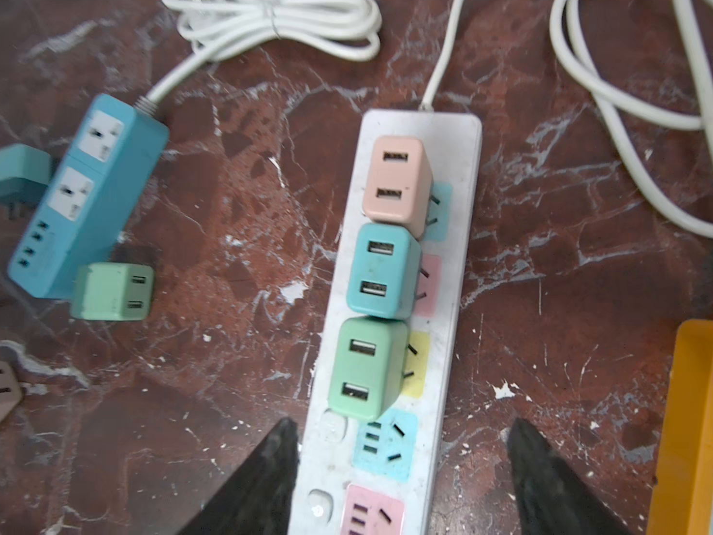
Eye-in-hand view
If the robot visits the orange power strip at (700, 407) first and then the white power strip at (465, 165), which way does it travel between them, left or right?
left

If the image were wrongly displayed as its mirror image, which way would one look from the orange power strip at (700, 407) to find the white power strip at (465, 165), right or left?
right

